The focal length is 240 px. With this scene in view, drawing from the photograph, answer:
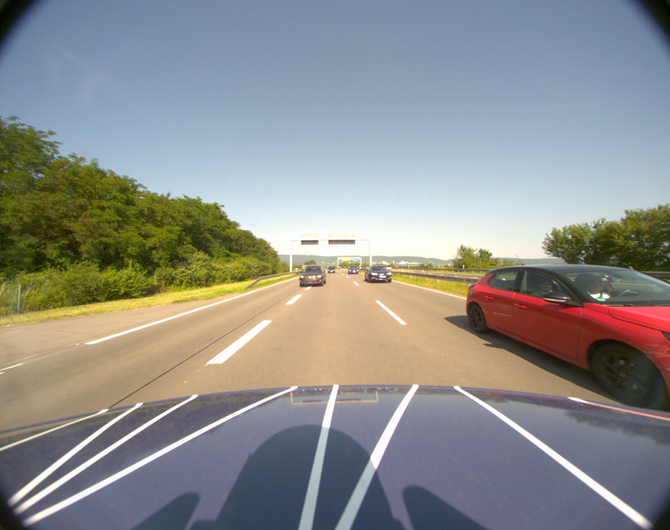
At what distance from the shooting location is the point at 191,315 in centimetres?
883

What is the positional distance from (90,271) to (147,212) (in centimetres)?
878

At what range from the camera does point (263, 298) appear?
12.9 metres

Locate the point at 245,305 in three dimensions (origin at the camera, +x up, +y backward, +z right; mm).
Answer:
(-1717, -10708, -4121)

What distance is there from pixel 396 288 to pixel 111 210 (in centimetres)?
2346

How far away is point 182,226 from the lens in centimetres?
3014

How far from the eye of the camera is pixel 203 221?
32563mm

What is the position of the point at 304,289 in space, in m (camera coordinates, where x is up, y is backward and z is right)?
(-1.57, -16.75, -2.26)

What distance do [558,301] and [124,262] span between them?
29674 mm

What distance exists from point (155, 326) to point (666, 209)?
3239 centimetres

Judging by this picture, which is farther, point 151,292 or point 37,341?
point 151,292

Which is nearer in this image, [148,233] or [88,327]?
[88,327]

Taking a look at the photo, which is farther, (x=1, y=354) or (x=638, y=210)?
(x=638, y=210)

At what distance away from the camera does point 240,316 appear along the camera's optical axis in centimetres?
836

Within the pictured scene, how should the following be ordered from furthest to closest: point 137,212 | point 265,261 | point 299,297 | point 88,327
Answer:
point 265,261, point 137,212, point 299,297, point 88,327

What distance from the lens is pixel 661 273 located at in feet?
56.3

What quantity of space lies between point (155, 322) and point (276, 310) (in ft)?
12.8

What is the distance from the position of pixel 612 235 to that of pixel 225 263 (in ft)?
127

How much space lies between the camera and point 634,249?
18.9 m

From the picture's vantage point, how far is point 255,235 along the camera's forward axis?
47764mm

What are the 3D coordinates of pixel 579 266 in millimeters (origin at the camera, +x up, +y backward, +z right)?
(151, -24466, 25290)

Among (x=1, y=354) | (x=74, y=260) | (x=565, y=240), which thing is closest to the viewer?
(x=1, y=354)

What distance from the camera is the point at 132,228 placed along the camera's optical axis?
2077 cm
